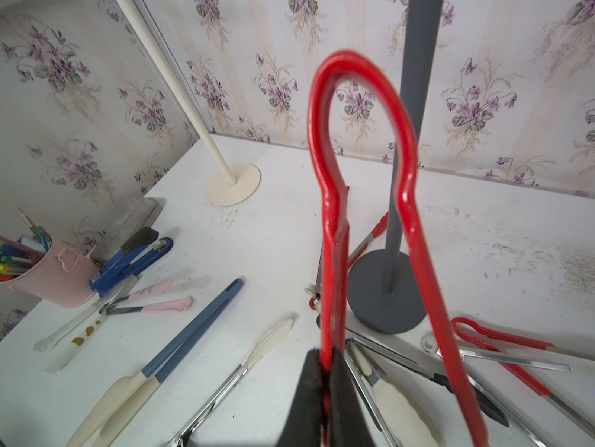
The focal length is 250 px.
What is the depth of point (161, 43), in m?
0.640
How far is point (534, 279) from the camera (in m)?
0.403
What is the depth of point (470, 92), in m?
0.484
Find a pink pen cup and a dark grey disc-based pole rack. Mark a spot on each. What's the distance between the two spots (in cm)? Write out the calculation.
Pink pen cup: pixel (57, 280), depth ~ 45.1 cm
Dark grey disc-based pole rack: pixel (385, 295), depth ~ 41.8 cm
Offset across the image ~ 58.3 cm
Depth offset = 45.1 - 41.8 = 3.3 cm
Distance = sqrt(offset across the image**2 + depth offset**2) = sqrt(58.3**2 + 3.3**2) = 58.4 cm
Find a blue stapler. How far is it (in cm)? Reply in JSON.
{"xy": [119, 269], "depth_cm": 49.9}
